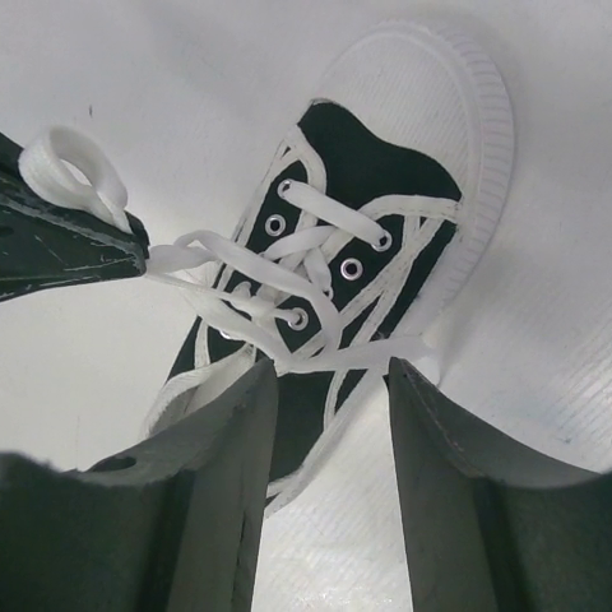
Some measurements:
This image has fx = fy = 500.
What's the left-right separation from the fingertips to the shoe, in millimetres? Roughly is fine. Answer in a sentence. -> The left-right offset of the shoe with respect to the end effector is 13 mm to the right.
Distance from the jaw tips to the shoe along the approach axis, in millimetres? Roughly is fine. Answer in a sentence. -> Along the tool axis, the shoe sits beyond the tool tip by 65 mm.
